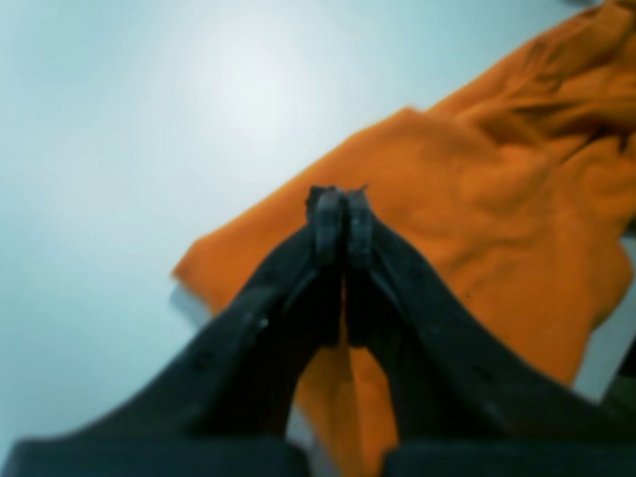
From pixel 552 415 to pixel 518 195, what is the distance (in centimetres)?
17.8

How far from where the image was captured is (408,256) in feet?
0.277

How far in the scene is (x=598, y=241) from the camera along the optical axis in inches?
7.95

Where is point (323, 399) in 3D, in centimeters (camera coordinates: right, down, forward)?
(0.3, 6.8, 15.3)

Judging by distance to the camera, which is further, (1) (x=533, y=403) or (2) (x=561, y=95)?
(2) (x=561, y=95)

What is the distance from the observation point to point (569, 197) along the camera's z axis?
207mm

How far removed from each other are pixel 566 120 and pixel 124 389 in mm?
281

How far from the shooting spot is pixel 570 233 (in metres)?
0.198

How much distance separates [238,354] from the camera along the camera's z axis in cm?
6.4

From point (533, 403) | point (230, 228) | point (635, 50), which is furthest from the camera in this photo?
point (635, 50)

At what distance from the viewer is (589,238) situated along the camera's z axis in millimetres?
199

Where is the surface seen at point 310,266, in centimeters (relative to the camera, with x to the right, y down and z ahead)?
(-0.2, 0.7, 8.7)

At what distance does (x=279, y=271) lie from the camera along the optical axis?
8.4 cm

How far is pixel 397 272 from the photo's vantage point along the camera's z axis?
7.9 centimetres

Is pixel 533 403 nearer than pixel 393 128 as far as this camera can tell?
Yes

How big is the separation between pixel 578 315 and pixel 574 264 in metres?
0.029

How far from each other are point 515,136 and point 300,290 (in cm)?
19.3

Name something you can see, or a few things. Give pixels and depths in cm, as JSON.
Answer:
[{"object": "t-shirt", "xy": [499, 199], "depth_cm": 19.3}]
